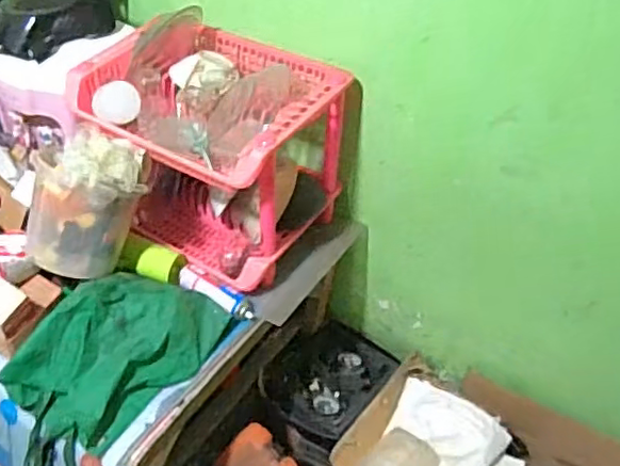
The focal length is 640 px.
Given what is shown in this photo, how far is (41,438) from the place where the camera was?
1.055 m

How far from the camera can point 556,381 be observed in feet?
4.688

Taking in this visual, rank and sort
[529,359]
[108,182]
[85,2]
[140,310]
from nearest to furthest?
[108,182]
[140,310]
[85,2]
[529,359]

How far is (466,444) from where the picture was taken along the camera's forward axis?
4.421 ft

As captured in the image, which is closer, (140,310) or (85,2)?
(140,310)

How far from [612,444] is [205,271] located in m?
0.925

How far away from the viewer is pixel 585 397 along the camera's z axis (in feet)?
4.639

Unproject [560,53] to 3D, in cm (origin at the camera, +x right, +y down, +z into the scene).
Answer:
(36.7, -26.6, 101.4)

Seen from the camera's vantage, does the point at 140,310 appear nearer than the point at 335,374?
Yes

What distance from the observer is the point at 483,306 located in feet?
4.589

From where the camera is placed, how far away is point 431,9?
1091 mm

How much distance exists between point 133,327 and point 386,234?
0.584 metres

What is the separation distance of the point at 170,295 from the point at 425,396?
0.661m

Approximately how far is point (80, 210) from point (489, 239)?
765 mm

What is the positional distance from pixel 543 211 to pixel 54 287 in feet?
2.990

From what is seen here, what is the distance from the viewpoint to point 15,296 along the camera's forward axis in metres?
1.104

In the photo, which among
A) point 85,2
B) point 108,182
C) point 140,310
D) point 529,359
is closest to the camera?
point 108,182

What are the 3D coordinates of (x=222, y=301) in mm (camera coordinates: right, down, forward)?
(-167, 128, 1191)

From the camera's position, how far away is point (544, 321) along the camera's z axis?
1329 millimetres

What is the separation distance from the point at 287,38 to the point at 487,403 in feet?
3.158

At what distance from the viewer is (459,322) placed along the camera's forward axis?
1.454m

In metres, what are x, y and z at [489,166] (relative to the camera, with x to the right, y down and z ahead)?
(0.309, -0.116, 1.179)

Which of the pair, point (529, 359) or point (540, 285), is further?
point (529, 359)
